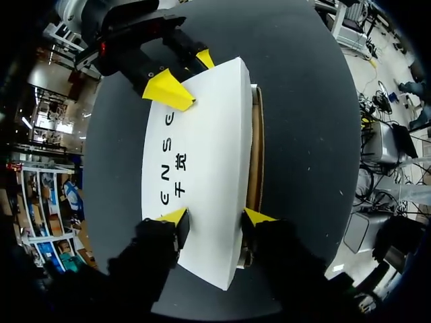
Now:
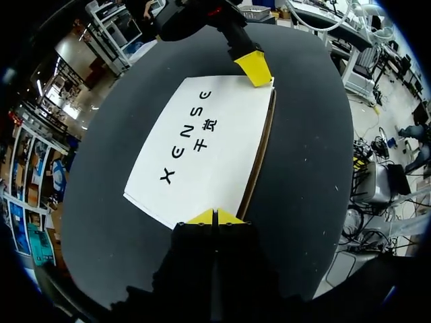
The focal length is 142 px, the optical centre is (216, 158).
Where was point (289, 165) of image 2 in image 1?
[292, 177]
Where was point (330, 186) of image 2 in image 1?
[337, 191]
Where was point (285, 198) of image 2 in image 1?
[288, 212]
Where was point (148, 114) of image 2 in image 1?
[134, 135]
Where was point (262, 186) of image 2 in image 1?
[265, 204]
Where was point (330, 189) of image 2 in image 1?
[337, 194]
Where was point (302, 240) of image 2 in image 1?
[306, 244]
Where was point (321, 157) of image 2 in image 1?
[326, 162]
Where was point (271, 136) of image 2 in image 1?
[269, 147]
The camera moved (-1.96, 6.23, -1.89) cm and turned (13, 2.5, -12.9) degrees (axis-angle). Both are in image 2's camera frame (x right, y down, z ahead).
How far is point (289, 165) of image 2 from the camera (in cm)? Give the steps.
Match in image 1: (292, 177)
Lens distortion: too large to triangulate
Depth ≈ 15.4 cm
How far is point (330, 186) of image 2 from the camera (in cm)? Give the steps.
Match in image 1: (337, 191)
Lens distortion: too large to triangulate
Depth ≈ 13.1 cm
